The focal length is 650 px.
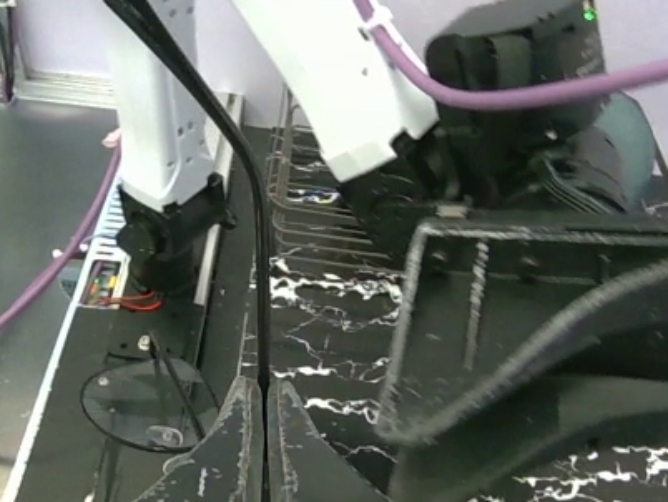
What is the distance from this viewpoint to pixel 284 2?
0.334 m

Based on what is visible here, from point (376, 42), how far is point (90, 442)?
397mm

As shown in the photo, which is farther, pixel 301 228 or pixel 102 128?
pixel 102 128

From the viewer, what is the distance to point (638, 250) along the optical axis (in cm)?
20.6

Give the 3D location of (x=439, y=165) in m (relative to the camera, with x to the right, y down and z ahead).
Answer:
(0.054, -0.044, 0.344)

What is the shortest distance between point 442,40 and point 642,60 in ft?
2.220

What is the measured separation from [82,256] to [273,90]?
0.364 m

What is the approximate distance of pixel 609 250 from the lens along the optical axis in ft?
0.675

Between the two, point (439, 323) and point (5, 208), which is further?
point (5, 208)

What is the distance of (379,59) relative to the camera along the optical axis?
0.338 meters

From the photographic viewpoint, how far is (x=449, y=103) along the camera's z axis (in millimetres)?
312

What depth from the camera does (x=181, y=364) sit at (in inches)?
22.71

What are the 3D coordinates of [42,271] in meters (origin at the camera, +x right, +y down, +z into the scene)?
(-0.289, 0.021, 0.620)

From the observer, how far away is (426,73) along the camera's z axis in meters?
0.323

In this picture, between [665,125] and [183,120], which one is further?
[665,125]

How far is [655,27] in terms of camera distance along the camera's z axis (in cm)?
83.6

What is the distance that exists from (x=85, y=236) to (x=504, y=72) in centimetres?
48.9
